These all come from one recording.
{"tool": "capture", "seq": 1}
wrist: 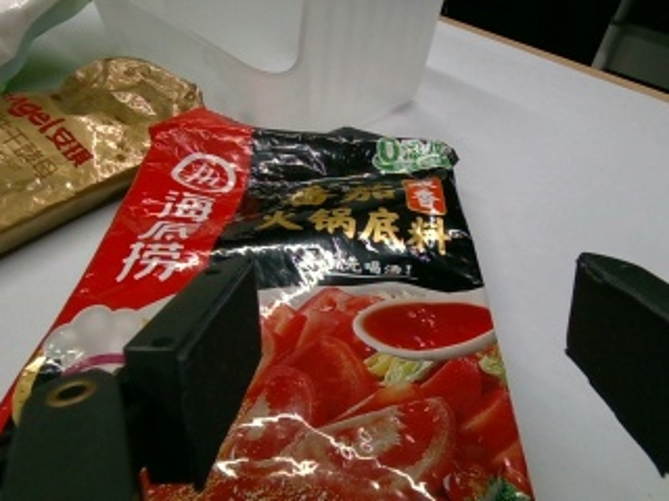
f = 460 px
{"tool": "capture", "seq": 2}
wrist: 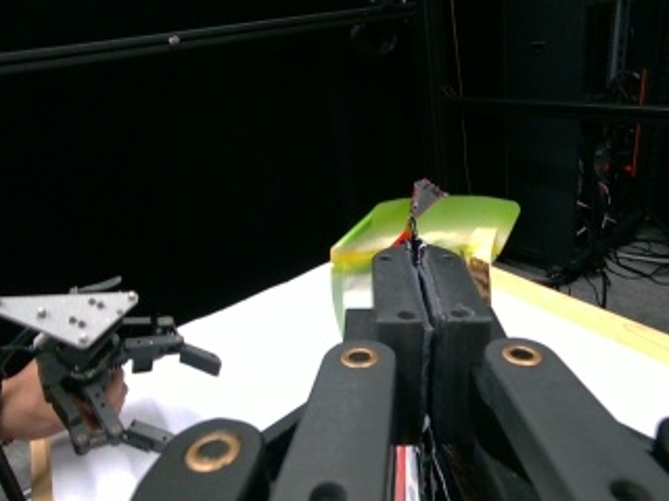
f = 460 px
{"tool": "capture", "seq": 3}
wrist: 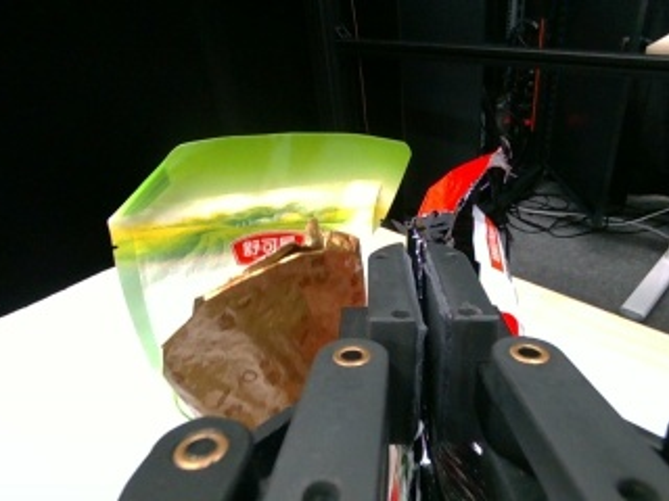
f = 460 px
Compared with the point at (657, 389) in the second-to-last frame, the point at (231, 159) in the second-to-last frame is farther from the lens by 915 mm.
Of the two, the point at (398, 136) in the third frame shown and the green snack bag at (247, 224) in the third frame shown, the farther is the point at (398, 136) in the third frame shown.
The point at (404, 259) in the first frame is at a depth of 167 mm.
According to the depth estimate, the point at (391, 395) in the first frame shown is 119 mm from the camera.
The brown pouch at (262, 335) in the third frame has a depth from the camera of 171 mm.
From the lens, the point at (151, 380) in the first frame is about 65 mm away.
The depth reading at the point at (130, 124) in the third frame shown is 1166 mm.
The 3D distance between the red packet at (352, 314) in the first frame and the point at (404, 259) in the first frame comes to 35 mm.
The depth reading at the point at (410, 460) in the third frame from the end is 104 mm.
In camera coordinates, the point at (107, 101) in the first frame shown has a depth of 250 mm.
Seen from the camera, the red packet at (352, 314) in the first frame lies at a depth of 144 mm.
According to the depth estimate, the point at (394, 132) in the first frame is 288 mm from the camera.
